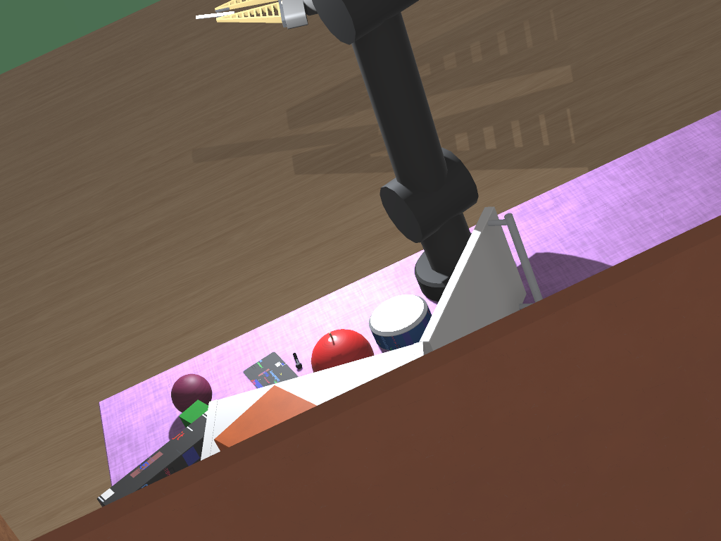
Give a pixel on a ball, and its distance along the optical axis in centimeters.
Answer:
(190, 392), 184.4 centimeters

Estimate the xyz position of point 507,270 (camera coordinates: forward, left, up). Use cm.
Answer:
(177.2, -19.3, 0.0)

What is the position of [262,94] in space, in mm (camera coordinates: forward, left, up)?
(4822, 351, 630)

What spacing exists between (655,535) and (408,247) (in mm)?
2635

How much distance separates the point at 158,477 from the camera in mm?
1658

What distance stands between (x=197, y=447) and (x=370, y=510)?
0.70 metres

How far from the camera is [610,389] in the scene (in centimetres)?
101.0

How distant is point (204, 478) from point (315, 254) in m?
2.91

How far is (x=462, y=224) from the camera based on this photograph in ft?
6.04

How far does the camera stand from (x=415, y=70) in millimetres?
1686

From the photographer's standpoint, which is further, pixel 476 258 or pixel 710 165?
pixel 710 165

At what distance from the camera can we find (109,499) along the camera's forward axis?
1.65 m

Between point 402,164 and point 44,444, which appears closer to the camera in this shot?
point 402,164

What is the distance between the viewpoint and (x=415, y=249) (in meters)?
3.70

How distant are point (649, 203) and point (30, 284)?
283.6 centimetres

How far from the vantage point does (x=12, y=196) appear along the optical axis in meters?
4.89

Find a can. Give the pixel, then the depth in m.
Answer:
(400, 321), 1.821 m

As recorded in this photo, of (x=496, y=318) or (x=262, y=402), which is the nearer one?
(x=262, y=402)

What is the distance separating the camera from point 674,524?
1.10 m
